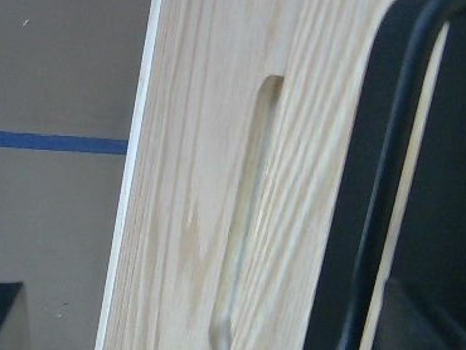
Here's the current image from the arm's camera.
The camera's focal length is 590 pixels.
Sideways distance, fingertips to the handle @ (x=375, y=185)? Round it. right by 4 cm
